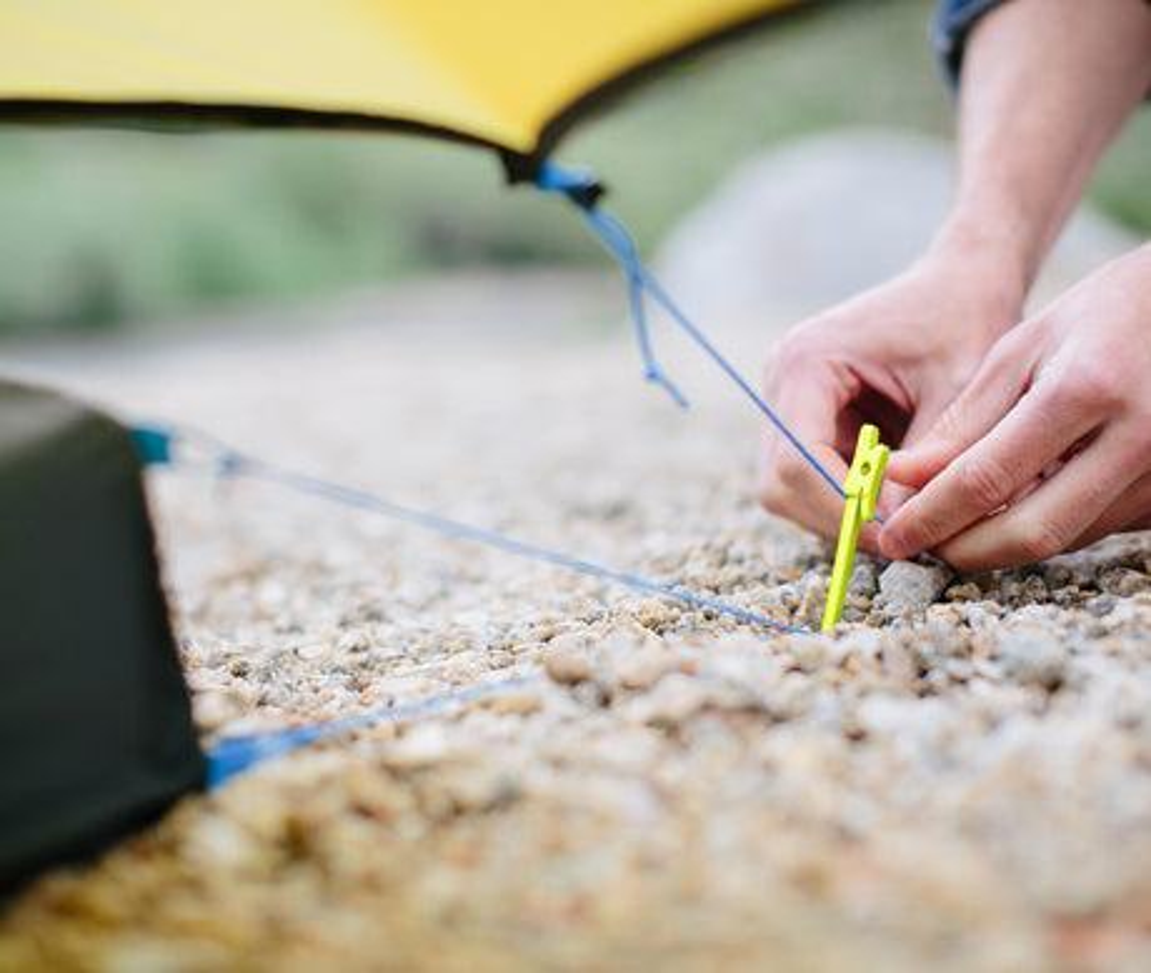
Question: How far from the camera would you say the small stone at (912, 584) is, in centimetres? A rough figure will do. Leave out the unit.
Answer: 71

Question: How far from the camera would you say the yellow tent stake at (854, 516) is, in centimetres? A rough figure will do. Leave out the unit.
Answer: 68

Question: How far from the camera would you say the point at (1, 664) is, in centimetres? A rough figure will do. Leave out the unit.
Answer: 52

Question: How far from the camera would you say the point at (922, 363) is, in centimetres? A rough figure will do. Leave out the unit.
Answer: 74

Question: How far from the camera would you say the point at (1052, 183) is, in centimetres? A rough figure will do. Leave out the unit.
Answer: 80

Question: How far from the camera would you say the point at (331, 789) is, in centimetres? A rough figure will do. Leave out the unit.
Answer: 56

